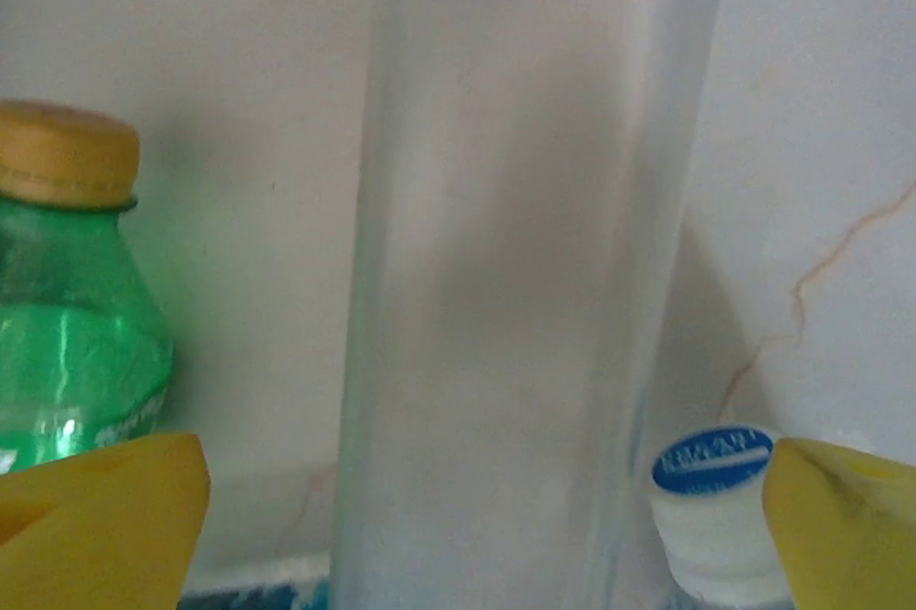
1. Would a gripper moving from the green bottle at (72, 335) to the white cap at (709, 474) need to go rightward in the frame?
1. no
2. yes
2
2. If this photo were flipped left to right, which half would the green bottle at (72, 335) appear in, right or left?
1. left
2. right
2
3. In a top-to-bottom list of what's in the photo, would the yellow cap at (54, 156) be placed ahead of the white cap at (709, 474)?
1. yes
2. no
1
4. Should a centred tool travel away from or towards the left side of the frame to grab the white cap at (709, 474)?
1. away from
2. towards
1
